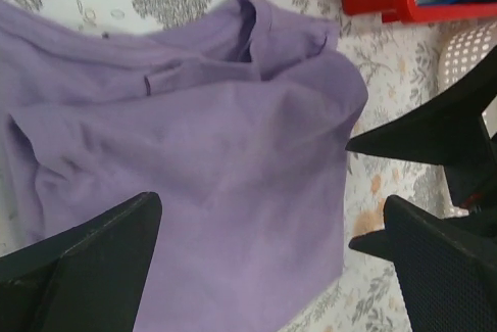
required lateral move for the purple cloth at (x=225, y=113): left
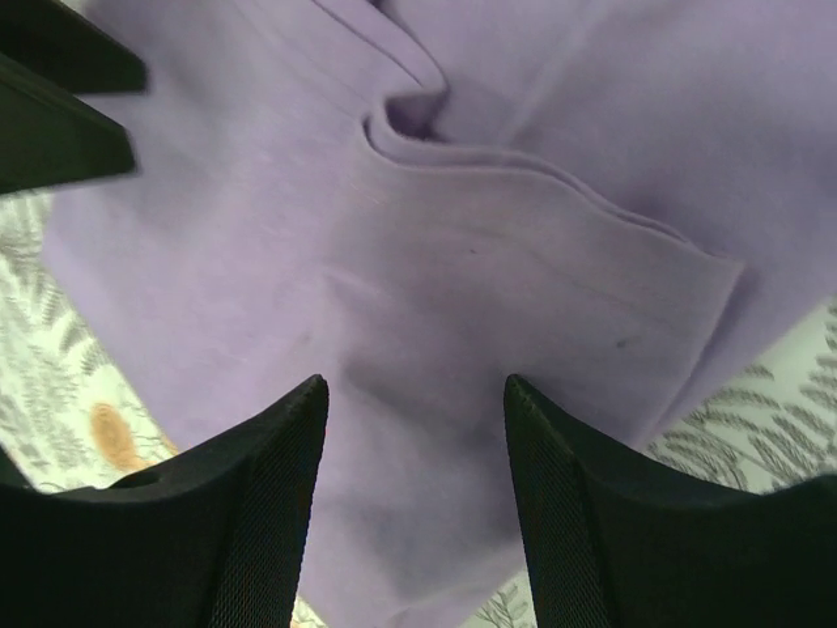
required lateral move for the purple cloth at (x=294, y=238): left
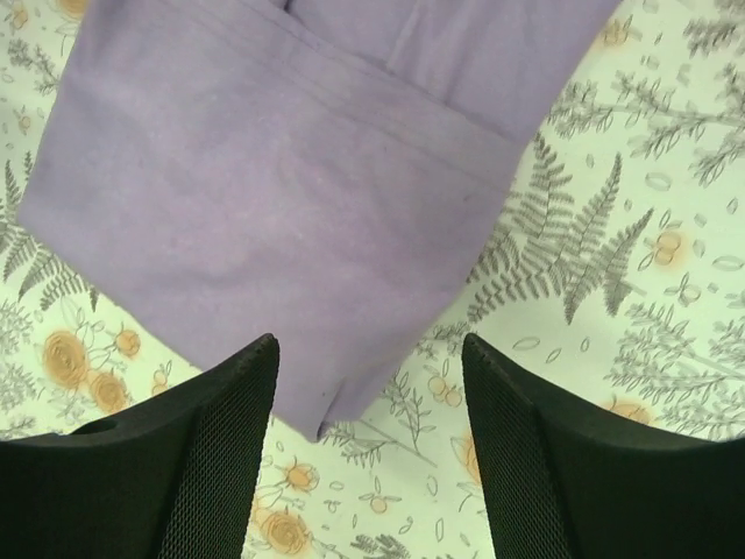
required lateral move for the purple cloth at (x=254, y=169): left
